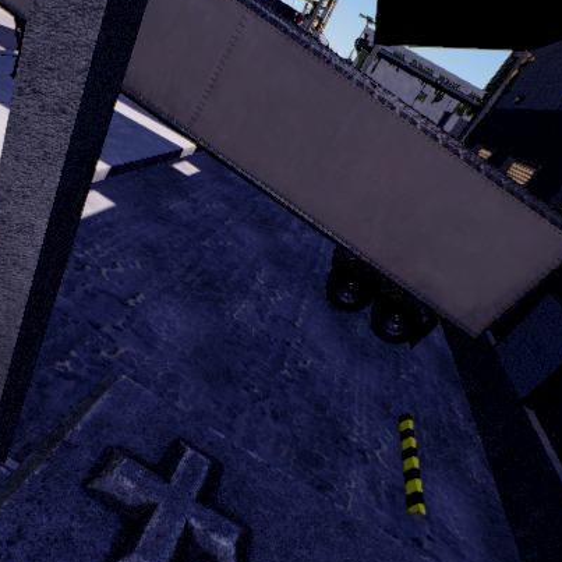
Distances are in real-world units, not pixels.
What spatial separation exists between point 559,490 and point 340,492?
307 cm

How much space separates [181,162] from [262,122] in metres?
4.22

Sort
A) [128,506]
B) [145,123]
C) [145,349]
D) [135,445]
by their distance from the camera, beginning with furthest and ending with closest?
[145,123], [145,349], [135,445], [128,506]

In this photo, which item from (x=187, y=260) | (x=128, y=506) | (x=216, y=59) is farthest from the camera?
(x=216, y=59)

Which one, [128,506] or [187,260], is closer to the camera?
[128,506]

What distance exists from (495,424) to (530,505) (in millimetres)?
1881

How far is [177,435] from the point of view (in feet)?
5.43

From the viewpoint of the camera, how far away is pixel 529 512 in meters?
6.60

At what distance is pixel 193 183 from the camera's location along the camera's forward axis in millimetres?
11848

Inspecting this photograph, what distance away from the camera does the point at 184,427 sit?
171cm

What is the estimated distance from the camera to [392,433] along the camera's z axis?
7572 millimetres

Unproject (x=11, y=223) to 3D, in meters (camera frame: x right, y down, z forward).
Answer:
(-1.10, -0.23, 1.70)

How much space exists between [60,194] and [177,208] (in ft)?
28.0

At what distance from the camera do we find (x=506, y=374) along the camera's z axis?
9034 millimetres

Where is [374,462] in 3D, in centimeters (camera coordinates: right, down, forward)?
(133, 269, 662)

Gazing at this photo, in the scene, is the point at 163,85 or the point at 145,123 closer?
the point at 163,85

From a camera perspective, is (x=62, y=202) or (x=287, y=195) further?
(x=287, y=195)

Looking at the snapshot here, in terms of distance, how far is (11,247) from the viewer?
1741mm

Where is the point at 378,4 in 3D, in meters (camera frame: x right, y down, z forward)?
(2.62, -7.77, 13.77)

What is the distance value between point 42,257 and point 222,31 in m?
8.49

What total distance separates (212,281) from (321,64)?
4.51 meters

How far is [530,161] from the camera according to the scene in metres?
14.3

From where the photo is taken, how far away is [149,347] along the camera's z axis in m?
5.74
